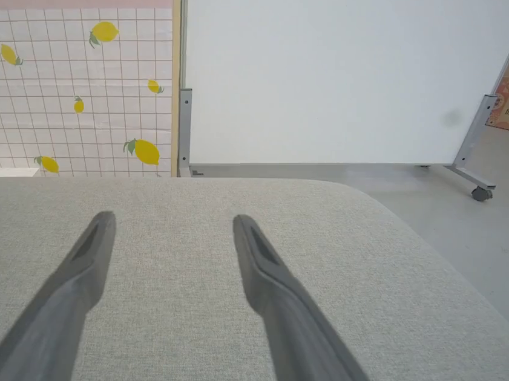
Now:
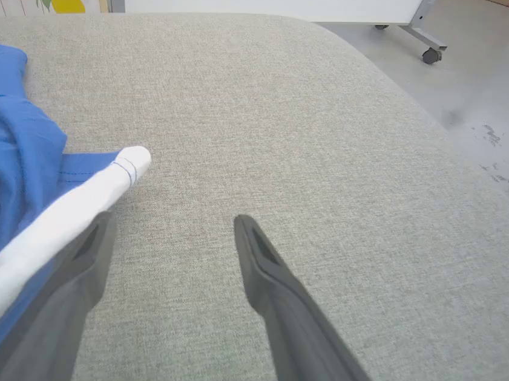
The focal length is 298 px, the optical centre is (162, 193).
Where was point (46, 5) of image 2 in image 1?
[131, 151]
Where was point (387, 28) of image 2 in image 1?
[431, 167]
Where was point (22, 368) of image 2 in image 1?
on the gripper
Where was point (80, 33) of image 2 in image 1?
[171, 200]
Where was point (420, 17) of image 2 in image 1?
[463, 158]
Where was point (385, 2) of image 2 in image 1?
[424, 146]
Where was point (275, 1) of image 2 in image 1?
[318, 146]
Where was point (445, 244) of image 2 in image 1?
out of view
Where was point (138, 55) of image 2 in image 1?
[214, 222]
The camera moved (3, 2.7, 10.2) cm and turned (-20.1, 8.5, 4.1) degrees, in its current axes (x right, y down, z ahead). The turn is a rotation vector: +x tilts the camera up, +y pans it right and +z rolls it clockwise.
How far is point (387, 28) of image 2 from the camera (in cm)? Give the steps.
Match in image 1: (431, 167)
Lens distortion: too large to triangulate
Depth ≈ 120.0 cm
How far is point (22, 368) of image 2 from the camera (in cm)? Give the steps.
Match in image 1: it moves with the camera, so can't triangulate
Depth ≈ 5.6 cm
